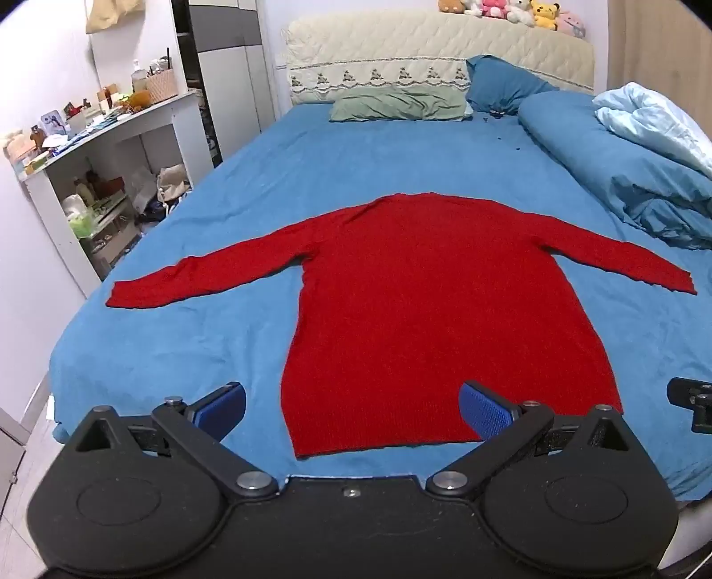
Operator: Estimate the real-world distance between the spot at pixel 487,249 and the spot at pixel 264,54. (Unit: cm) Format: JSON
Robot: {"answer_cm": 198.3}
Operator: What's the z-distance of the spot at pixel 273,418 from the camera? (Unit: cm) Format: JSON
Robot: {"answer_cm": 33.9}
Operator: how much further is the spot at pixel 264,54 than the spot at pixel 112,176 from the cam
(Unit: cm) Format: JSON
Robot: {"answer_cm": 51.3}
